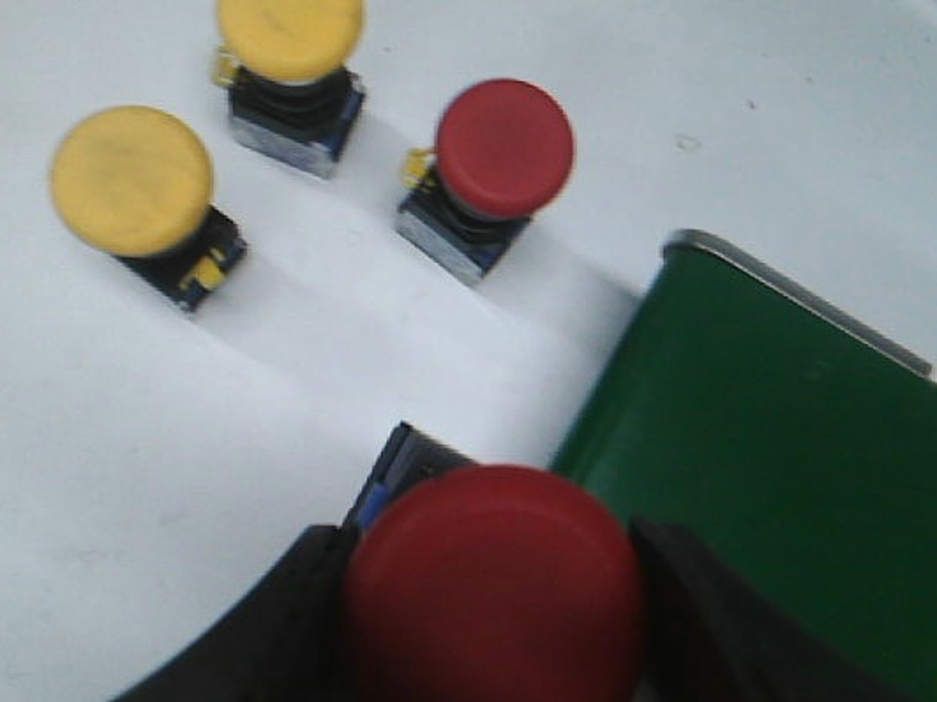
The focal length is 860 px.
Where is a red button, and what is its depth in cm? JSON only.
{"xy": [505, 136], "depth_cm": 22.9}
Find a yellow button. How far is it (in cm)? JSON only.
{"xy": [131, 168], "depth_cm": 21.4}
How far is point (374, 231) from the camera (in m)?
0.30
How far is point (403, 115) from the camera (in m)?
0.31
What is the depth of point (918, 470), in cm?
24.0
